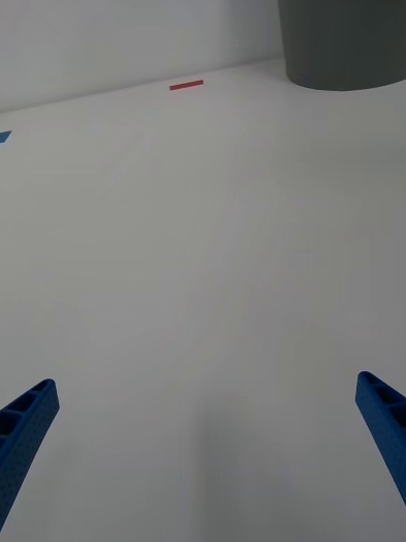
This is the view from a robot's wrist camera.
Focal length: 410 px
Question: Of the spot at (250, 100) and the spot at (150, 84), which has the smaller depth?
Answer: the spot at (250, 100)

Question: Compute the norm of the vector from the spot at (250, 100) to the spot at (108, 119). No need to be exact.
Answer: 172 mm

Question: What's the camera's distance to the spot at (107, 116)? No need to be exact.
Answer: 504 mm

